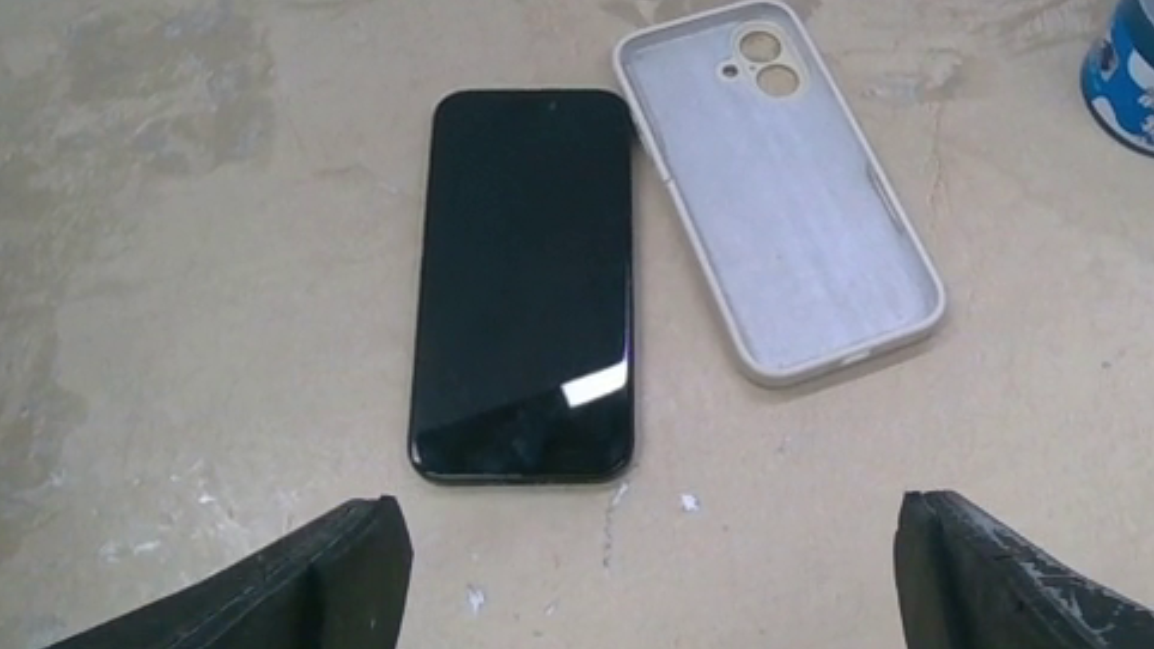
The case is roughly 7.6 centimetres across.
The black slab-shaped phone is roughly 7.1 centimetres across.
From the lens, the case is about 35.8 centimetres away.
